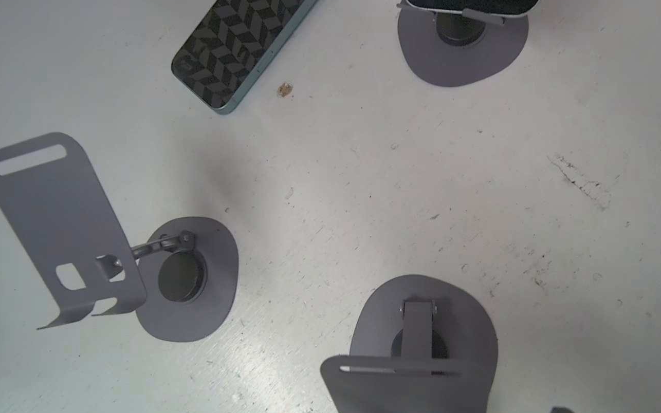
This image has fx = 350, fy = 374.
[request] Pixel [17, 133] and pixel [453, 60]: which of them is farther from the lens?
[reply] Pixel [17, 133]
[request] Pixel [141, 115] and pixel [582, 191]: which of them is farther from the lens?
[reply] Pixel [141, 115]
[request] Pixel [413, 163] and pixel [117, 195]: which of them is farther from the lens?
[reply] Pixel [117, 195]
